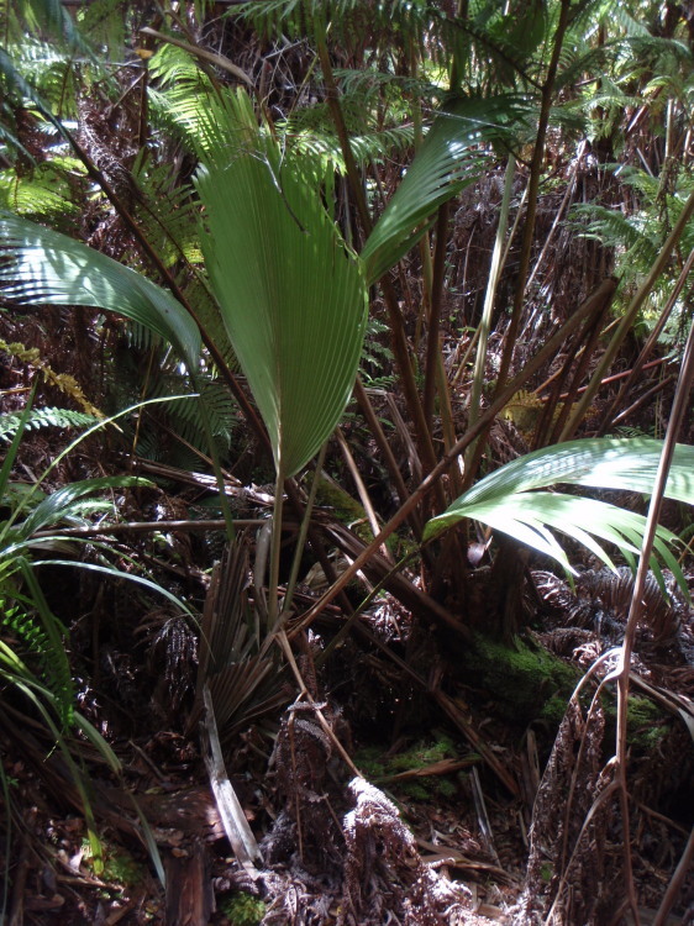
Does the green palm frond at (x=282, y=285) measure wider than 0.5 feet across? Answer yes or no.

yes

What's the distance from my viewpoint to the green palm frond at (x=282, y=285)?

7.1 feet

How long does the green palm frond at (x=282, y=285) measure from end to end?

2.6 feet

